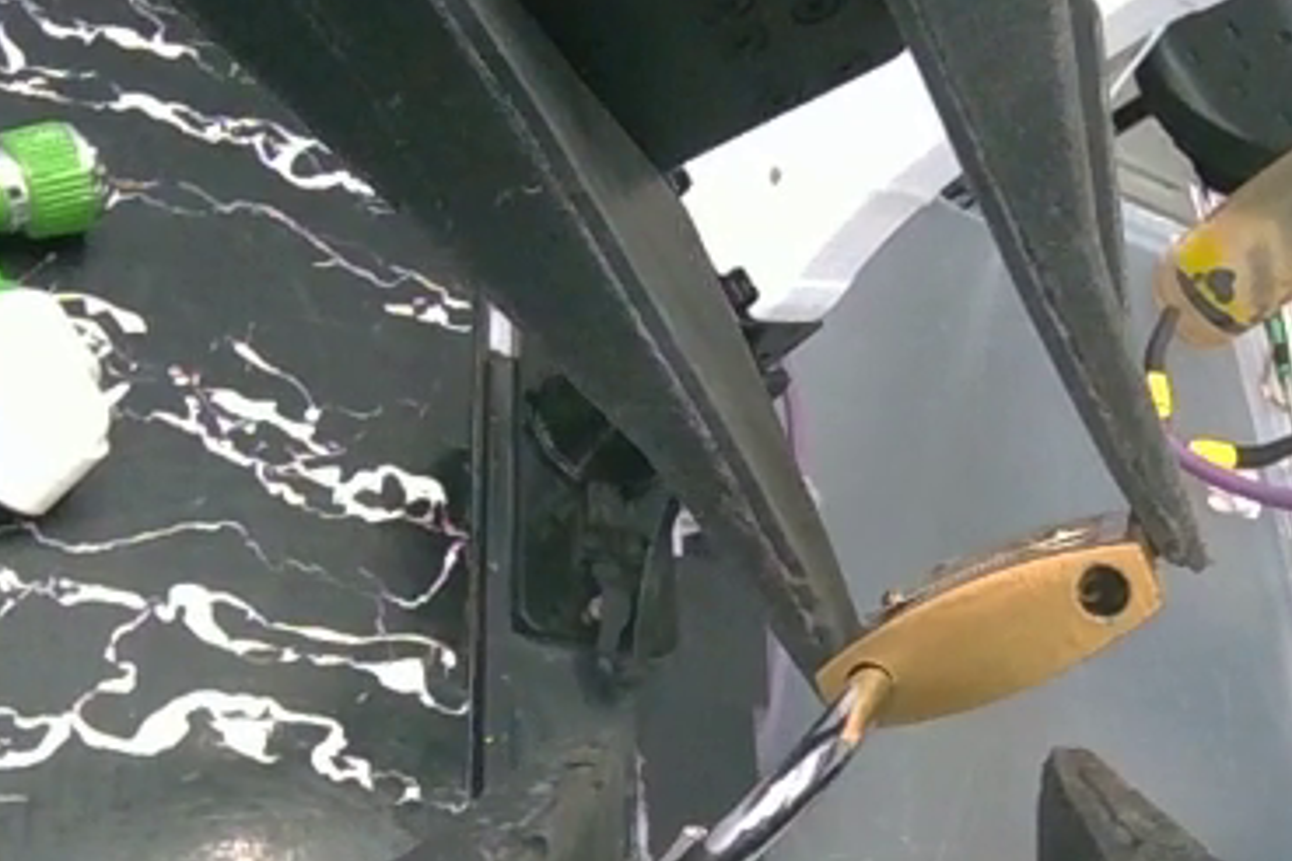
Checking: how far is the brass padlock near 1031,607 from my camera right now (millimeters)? 155 mm.
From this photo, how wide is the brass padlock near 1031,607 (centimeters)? 1.5 cm.
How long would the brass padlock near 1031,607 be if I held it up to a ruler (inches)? 1.5 in.
